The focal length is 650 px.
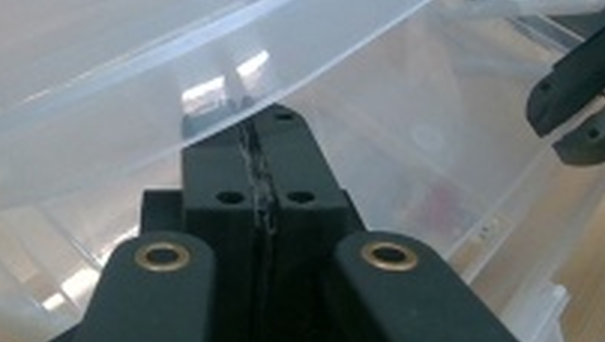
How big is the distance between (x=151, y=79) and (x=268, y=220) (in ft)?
0.098

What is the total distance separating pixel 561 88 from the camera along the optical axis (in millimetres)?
232

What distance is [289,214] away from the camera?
0.274 feet

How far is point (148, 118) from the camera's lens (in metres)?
0.098

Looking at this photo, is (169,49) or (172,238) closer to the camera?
(172,238)

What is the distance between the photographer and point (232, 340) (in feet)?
0.281

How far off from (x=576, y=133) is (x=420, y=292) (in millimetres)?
171

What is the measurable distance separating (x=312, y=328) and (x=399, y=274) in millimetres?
18

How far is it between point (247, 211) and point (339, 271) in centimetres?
1.5

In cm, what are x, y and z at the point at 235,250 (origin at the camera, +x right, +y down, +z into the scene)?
(-0.9, 1.0, 8.4)

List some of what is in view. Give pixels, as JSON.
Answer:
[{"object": "tilted lid", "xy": [127, 1]}]

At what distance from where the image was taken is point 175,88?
0.100 metres

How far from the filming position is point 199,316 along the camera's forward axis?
6.5 cm

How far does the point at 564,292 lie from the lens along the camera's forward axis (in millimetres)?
272

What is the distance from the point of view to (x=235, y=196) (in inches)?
3.43

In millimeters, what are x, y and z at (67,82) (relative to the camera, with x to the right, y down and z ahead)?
(-36, -14, 96)
